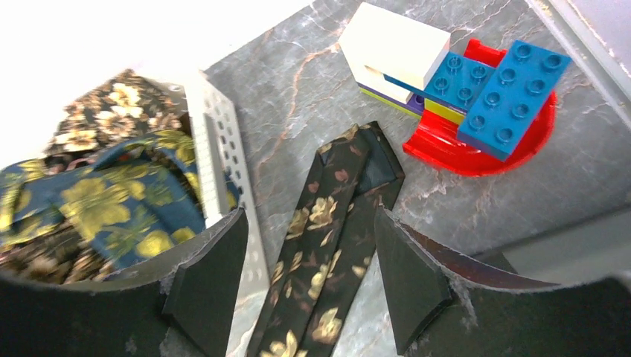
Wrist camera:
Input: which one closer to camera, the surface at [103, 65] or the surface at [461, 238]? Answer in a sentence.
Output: Of the surface at [103, 65] and the surface at [461, 238], nearest the camera position is the surface at [461, 238].
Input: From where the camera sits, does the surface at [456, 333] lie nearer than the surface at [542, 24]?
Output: Yes
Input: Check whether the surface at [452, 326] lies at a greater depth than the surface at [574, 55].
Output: No
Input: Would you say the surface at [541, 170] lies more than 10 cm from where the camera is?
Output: Yes
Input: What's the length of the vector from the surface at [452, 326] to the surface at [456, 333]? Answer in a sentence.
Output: The distance separating the surface at [452, 326] and the surface at [456, 333] is roughly 0.2 cm.
